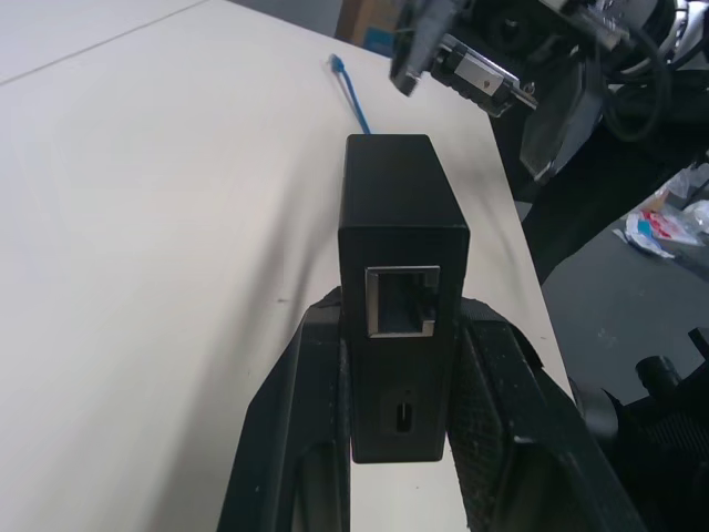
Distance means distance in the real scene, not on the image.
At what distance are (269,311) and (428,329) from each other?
6.23 inches

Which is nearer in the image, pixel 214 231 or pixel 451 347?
pixel 451 347

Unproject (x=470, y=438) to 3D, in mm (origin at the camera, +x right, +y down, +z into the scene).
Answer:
(19, 28, 72)

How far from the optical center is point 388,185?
81 mm

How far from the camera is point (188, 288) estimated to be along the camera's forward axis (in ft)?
0.707

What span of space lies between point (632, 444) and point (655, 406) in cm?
15.8

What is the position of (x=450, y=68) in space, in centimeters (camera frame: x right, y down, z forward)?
(3.5, -7.3, 16.0)

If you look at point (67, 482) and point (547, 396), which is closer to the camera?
point (547, 396)

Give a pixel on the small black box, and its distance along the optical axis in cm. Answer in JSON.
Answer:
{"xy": [398, 210], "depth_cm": 7.2}

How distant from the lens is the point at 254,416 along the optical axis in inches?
2.52

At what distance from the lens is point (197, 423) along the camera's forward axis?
0.169 metres

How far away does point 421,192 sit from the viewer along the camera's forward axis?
79mm

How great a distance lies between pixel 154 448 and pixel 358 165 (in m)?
0.133

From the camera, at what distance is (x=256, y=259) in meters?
0.244

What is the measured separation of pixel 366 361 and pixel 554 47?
6.11 inches

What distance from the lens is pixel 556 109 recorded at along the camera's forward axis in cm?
16.6

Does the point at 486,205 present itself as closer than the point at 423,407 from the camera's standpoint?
No

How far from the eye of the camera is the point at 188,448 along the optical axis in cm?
16.2
